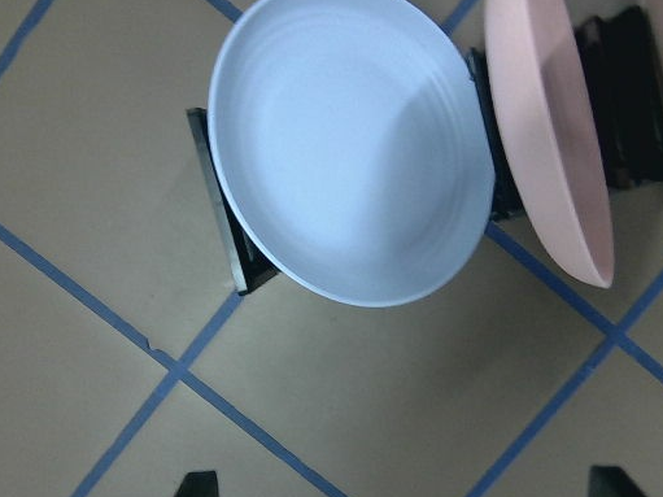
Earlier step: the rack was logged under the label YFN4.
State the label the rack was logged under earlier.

The rack was logged under the label YFN4.

Compute the depth of the blue plate at (349, 148) in camera coordinates. No need to be exact.

Relative to the camera, the blue plate at (349, 148) sits at a depth of 397 mm.

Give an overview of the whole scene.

A pale bluish-white plate and a pink dish are propped up on dark supports. They sit on a tan surface crossed by blue lines, and dark gripper tips show at the bottom edge.

how far apart pixel (417, 217) and the black rack at (222, 225)
No need to be exact.

In the real scene, pixel (417, 217) and the black rack at (222, 225) are separated by 128 mm, point to point.

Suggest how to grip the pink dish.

Pinch its exposed rim gently.

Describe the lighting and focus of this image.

The lighting is rather dim with soft shadows, and the picture is slightly soft but clear enough to make out the main objects.

